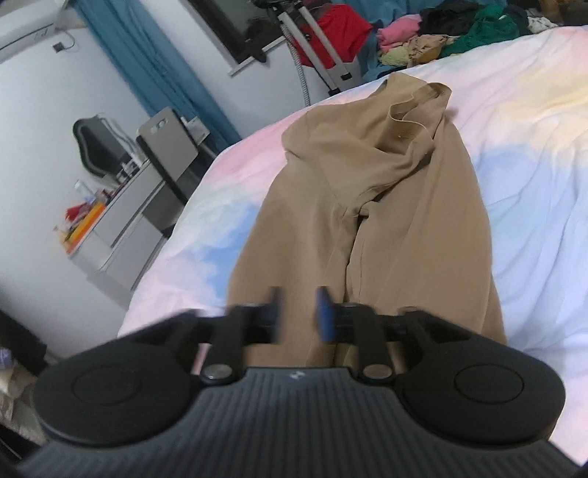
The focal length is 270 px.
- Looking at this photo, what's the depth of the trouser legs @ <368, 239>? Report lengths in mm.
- About 219 mm
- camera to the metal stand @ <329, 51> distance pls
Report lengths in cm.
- About 100.8 cm
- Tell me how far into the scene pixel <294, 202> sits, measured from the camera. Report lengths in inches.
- About 11.6 in
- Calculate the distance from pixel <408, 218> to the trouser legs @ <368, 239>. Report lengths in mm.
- About 37 mm
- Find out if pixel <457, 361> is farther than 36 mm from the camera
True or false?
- True
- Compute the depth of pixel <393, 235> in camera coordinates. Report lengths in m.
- About 0.207 m
